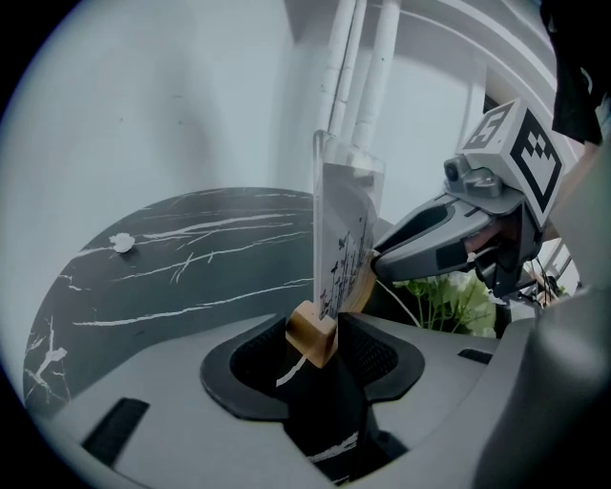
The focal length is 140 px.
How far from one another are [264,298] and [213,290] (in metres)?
0.06

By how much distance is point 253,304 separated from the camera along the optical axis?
136 millimetres

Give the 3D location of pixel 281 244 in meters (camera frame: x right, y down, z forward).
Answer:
(-0.042, 0.000, 0.222)

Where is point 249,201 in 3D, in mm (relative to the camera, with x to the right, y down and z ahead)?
(-147, -108, 341)

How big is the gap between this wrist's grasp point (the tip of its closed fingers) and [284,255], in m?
0.11

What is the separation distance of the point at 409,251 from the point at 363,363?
2.99 inches

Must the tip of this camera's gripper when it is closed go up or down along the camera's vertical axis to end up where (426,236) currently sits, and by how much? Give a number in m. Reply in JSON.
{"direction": "up", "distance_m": 0.059}

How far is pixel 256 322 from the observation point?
7.5 cm

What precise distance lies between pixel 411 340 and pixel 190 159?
57.2cm

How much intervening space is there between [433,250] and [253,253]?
0.651 ft

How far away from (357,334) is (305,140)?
871 mm

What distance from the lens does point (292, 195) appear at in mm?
432

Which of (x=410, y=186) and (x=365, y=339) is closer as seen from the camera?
(x=365, y=339)

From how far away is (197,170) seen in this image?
36.2 cm

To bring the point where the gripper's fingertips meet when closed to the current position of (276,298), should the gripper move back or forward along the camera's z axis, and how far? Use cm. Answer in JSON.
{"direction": "forward", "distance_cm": 3.7}

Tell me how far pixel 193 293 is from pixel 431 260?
216 millimetres

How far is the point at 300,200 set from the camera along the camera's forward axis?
40.5 centimetres

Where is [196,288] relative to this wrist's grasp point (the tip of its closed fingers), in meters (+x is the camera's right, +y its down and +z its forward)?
(-0.132, -0.004, 0.023)

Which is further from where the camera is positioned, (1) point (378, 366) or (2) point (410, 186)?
(2) point (410, 186)

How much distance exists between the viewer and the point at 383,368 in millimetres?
47

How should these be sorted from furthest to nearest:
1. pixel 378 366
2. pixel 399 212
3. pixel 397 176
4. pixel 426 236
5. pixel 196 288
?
pixel 399 212 → pixel 397 176 → pixel 196 288 → pixel 426 236 → pixel 378 366

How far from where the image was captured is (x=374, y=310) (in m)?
0.15

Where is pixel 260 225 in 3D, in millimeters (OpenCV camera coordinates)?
(-88, -35, 257)

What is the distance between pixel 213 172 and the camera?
1.393 feet

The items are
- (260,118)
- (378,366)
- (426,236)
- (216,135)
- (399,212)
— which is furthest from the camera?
(399,212)

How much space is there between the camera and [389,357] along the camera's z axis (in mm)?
46

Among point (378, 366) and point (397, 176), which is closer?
point (378, 366)
